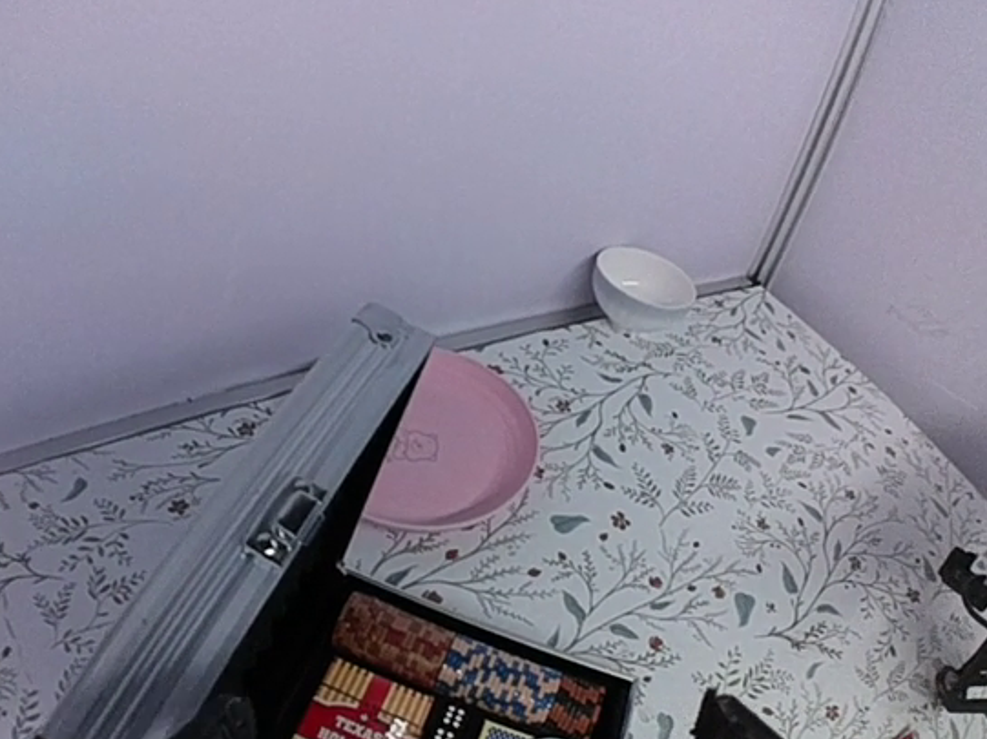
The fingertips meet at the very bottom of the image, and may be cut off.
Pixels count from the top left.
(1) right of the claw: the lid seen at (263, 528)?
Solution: No.
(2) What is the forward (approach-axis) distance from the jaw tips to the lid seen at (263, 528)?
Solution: 72 mm.
